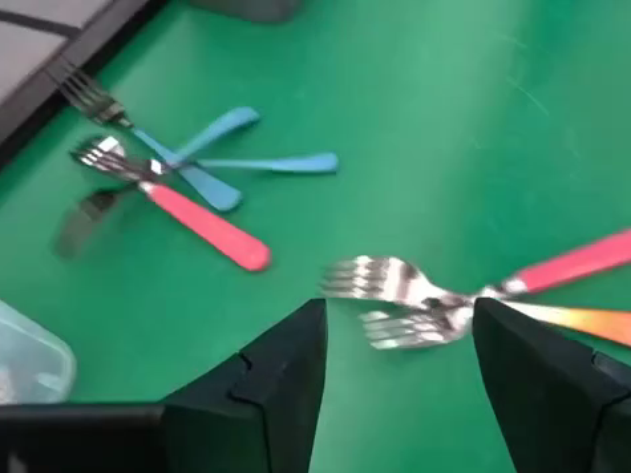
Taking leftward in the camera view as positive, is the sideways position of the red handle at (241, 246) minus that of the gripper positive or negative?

positive

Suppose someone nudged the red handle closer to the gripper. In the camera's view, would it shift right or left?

right

